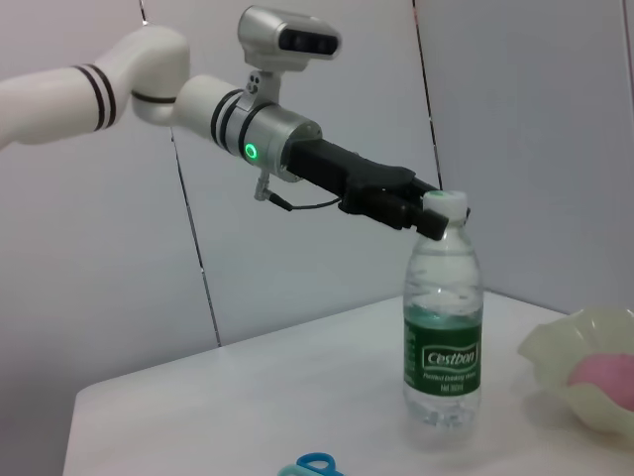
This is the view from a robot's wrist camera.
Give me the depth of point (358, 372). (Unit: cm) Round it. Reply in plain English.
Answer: I'd say 71 cm.
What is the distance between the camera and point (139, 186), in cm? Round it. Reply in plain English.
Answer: That's 86 cm.
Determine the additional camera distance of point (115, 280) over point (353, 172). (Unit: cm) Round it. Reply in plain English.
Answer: Estimated 38 cm.
